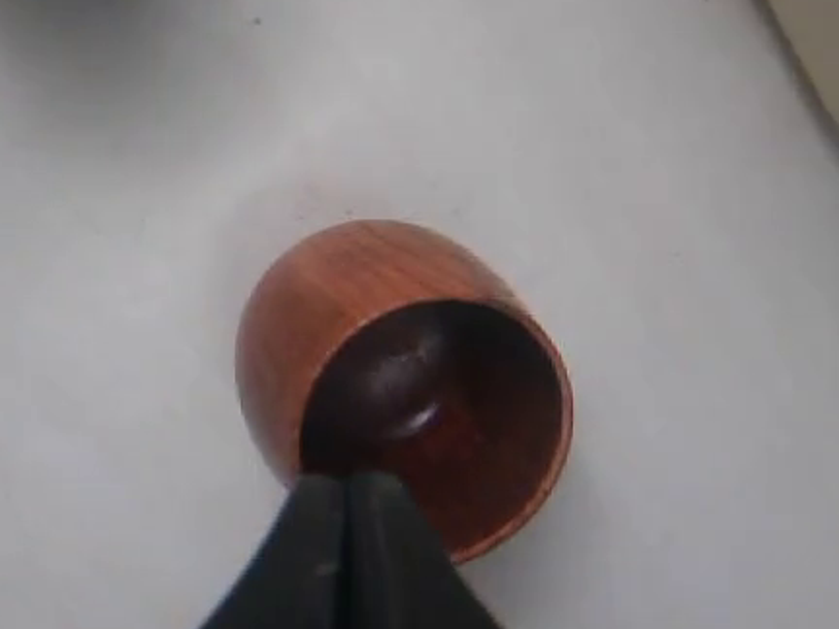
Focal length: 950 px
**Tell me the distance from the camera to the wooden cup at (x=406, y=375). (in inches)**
10.5

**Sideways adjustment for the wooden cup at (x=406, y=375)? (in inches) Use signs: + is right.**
0.7

